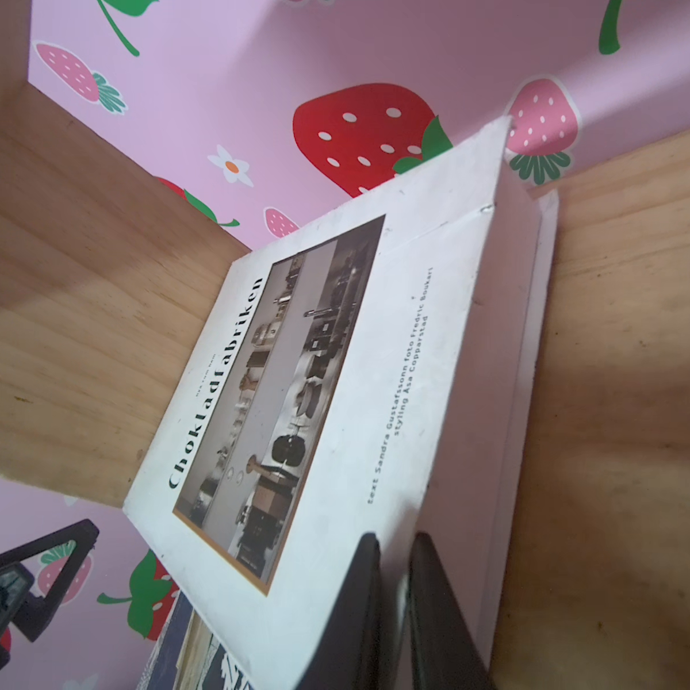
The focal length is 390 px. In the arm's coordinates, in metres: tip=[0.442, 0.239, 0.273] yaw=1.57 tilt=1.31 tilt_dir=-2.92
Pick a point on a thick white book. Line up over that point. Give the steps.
Thick white book: at (346, 415)
Spot straight below the gripper: (395, 559)
Offset right in the picture ≈ -0.020 m
Offset up in the picture ≈ 0.046 m
Picture right, in the arm's axes = (cos(yaw), sin(yaw)) = (cos(1.57), sin(1.57)) = (0.001, 1.000)
Picture up, in the arm's axes = (-sin(yaw), cos(yaw)) = (-1.000, 0.001)
Move = offset right × picture right + offset up × picture up = -0.020 × (0.001, 1.000) + 0.046 × (-1.000, 0.001) = (-0.046, -0.020) m
New position = tip + move = (0.442, 0.239) + (-0.046, -0.020) = (0.396, 0.219) m
Length of the move = √((-0.046)² + (-0.020)²) = 0.050 m
Already lined up (within 0.02 m)? 0.050 ≥ 0.02, so no
